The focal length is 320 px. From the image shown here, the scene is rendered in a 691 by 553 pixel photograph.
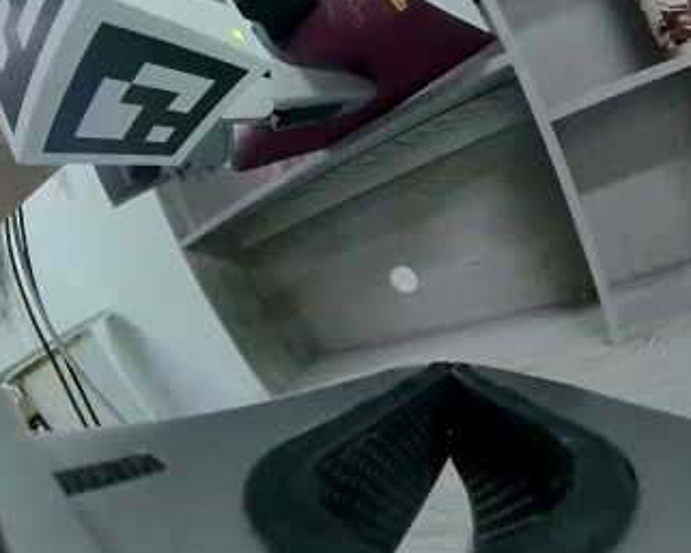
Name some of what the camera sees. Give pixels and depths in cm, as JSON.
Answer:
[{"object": "shelf", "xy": [485, 220], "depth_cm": 42.7}]

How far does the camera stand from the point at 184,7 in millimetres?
79

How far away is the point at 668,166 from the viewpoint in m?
0.258

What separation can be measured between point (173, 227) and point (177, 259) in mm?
336

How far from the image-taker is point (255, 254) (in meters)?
0.711

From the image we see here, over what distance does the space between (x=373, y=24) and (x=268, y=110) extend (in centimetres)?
7.4

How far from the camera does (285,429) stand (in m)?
0.080

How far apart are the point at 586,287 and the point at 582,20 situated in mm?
372

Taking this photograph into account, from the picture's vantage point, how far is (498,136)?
363 millimetres

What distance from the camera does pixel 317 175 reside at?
0.486 m

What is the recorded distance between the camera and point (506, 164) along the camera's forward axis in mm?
374

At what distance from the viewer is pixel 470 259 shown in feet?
1.532

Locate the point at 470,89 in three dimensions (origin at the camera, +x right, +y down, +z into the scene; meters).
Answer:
(0.120, -0.193, 0.281)

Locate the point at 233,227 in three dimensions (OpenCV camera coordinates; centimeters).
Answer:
(-22.8, -9.3, 68.2)

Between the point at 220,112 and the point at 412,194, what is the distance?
0.390 m

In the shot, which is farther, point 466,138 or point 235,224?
point 235,224

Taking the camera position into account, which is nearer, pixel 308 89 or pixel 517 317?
pixel 308 89

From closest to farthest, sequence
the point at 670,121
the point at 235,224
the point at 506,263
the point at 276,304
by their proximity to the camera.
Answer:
the point at 670,121 < the point at 506,263 < the point at 235,224 < the point at 276,304
